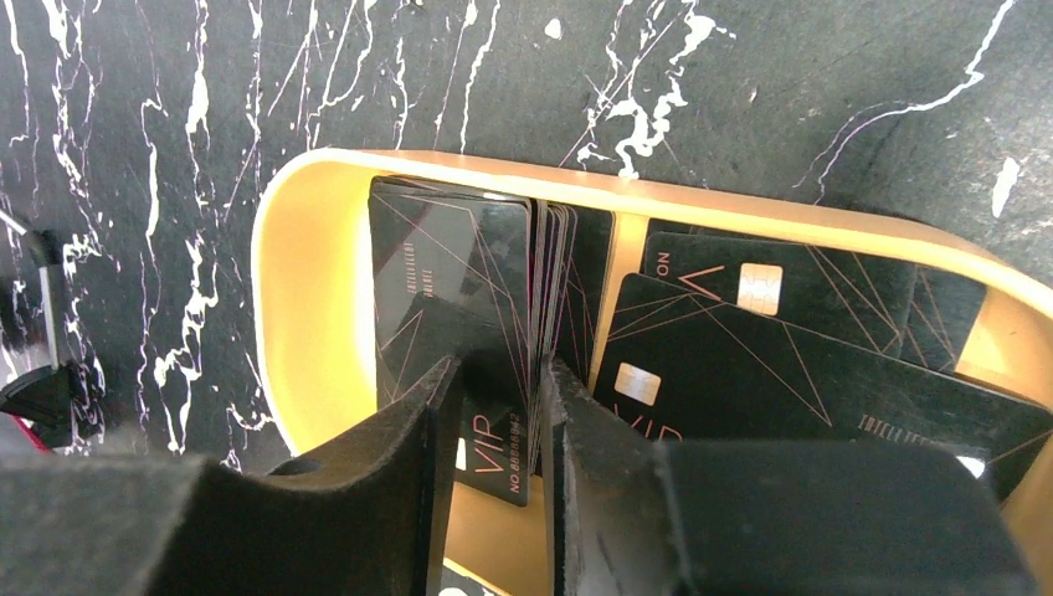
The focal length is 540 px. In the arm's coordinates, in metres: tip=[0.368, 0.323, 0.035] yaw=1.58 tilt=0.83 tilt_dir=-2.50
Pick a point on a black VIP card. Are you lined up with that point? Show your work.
Black VIP card: at (838, 292)
Where the gripper would land, going straight down: (499, 367)
Gap right in the picture ~ 0.078 m
Gap up in the picture ~ 0.028 m
Picture right, in the arm's axes = (cos(yaw), sin(yaw)) = (cos(1.58), sin(1.58)) = (-0.009, 1.000)
Picture up, in the arm's axes = (-sin(yaw), cos(yaw)) = (-1.000, -0.009)
Move = gap right * picture right + gap up * picture up = 0.078 * (-0.009, 1.000) + 0.028 * (-1.000, -0.009) = (-0.029, 0.078) m
New position = tip + move = (0.368, 0.323) + (-0.029, 0.078) = (0.339, 0.401) m
Distance to move = sqrt((-0.029)**2 + 0.078**2) = 0.083 m
Lined up (within 0.02 m)? 0.083 >= 0.02, so no
